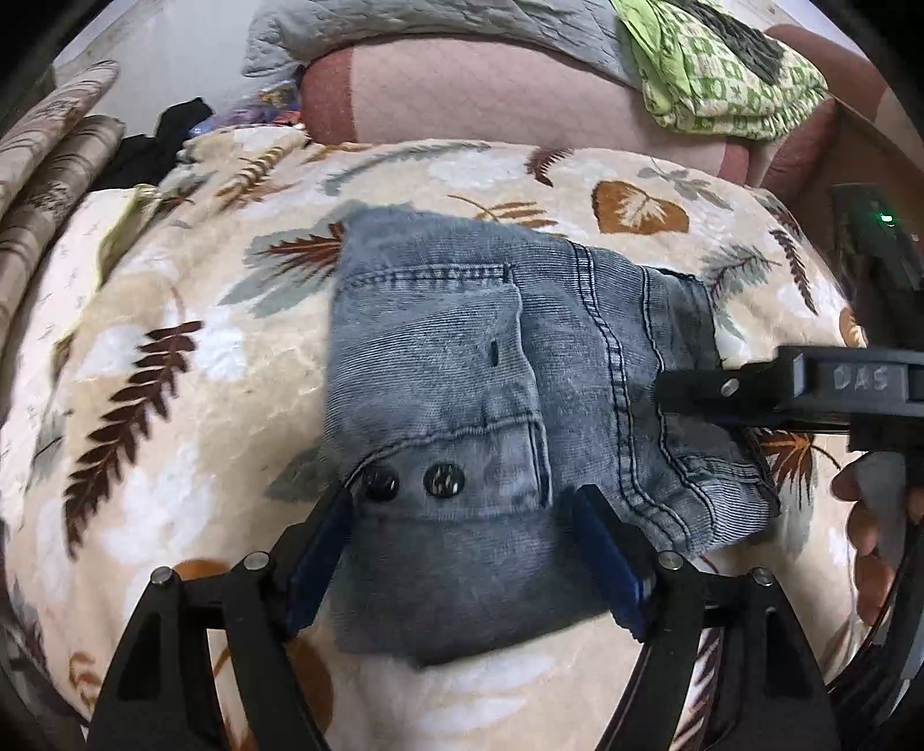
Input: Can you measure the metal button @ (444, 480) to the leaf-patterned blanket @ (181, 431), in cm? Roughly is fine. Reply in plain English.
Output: The 3D distance between the metal button @ (444, 480) and the leaf-patterned blanket @ (181, 431) comes to 16 centimeters.
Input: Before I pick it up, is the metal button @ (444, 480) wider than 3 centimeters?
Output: No.
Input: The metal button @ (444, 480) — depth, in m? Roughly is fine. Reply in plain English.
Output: From where the picture was taken, the metal button @ (444, 480) is about 0.12 meters away.
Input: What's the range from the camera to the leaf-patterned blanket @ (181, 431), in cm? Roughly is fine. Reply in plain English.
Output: The leaf-patterned blanket @ (181, 431) sits 16 centimeters from the camera.
